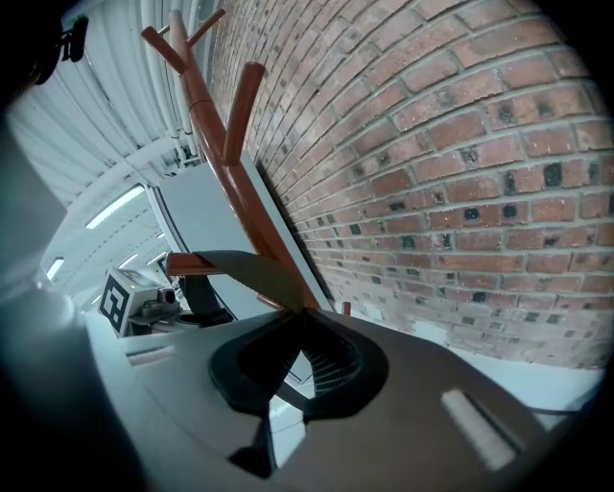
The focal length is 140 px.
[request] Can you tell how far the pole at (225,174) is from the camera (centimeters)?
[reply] Approximately 12.2 cm
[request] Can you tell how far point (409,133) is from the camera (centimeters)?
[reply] Approximately 21.9 cm
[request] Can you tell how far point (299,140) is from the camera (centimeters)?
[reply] Approximately 46.2 cm
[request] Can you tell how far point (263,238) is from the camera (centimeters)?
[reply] Approximately 13.9 cm
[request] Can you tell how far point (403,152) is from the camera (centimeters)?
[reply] Approximately 25.3 cm
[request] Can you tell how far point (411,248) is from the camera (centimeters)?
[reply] Approximately 36.2 cm
